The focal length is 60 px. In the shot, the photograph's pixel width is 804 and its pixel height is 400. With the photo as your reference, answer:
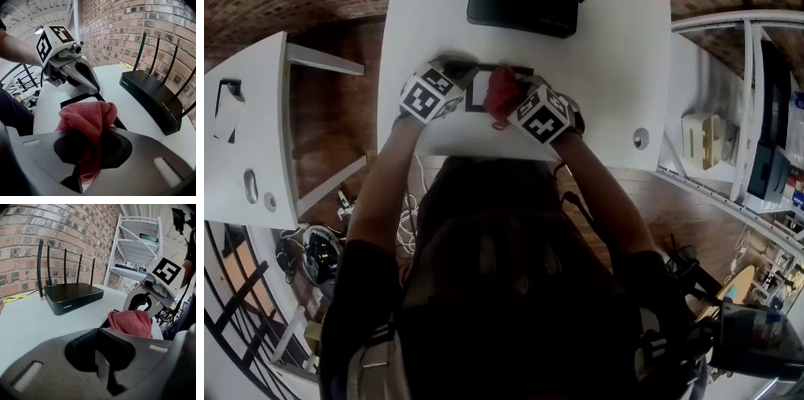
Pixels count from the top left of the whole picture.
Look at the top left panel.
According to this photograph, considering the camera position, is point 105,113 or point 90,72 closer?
point 105,113

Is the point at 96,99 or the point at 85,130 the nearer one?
the point at 85,130

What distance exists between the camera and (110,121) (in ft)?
0.342

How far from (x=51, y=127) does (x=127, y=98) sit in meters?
0.226

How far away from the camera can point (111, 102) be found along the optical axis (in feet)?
0.537

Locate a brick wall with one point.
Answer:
[126, 30]

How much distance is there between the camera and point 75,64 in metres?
0.122

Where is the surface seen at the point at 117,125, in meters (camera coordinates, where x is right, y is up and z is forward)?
(0.043, -0.059, 0.117)

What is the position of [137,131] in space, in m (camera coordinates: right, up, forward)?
(0.092, -0.077, 0.112)

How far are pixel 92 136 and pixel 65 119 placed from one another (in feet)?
0.156

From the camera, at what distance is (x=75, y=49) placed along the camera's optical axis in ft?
0.348

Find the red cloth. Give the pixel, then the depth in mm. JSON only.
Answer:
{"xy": [88, 115], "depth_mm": 90}

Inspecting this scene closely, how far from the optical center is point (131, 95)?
0.184 m

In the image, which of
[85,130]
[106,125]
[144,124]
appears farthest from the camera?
[144,124]

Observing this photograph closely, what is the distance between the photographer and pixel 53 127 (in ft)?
0.354

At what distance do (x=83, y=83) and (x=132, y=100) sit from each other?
15.4 cm

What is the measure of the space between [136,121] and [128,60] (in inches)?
18.95

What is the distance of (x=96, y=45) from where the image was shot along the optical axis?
0.676 m

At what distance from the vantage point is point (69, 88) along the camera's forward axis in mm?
198
